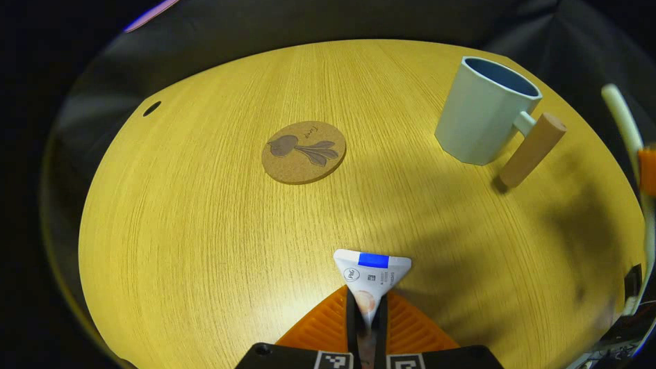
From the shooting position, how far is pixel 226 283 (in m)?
0.144

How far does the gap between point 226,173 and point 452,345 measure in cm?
23.1

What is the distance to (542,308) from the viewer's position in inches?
3.58

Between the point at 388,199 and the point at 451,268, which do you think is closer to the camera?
the point at 451,268

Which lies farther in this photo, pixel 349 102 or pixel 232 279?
pixel 349 102

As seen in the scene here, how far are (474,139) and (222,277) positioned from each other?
9.64 inches

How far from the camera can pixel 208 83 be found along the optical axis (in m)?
0.363

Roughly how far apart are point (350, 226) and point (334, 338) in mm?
96

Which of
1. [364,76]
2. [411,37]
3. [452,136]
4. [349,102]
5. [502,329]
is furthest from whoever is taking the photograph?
[411,37]

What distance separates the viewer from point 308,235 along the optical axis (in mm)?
161

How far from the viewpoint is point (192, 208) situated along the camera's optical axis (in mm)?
187

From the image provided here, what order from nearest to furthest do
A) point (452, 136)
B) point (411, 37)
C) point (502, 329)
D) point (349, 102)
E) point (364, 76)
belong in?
point (502, 329), point (452, 136), point (349, 102), point (364, 76), point (411, 37)

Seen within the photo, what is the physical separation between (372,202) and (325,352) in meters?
0.131

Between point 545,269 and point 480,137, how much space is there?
0.510 feet

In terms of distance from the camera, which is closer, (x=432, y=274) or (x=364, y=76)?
(x=432, y=274)

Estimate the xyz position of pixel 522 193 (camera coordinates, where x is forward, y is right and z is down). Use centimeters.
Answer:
(16.4, 19.9, 0.5)

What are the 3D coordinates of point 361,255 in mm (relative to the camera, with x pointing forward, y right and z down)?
(124, 18, 47)

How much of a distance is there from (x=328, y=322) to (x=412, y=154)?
0.587 ft

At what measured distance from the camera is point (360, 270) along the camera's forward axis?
4.66 inches

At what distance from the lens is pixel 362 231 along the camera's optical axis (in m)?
0.159

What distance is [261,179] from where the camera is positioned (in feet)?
0.647

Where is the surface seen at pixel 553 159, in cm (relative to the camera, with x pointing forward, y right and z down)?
(18.7, 30.5, -5.3)

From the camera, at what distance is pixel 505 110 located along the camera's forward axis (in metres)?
0.114
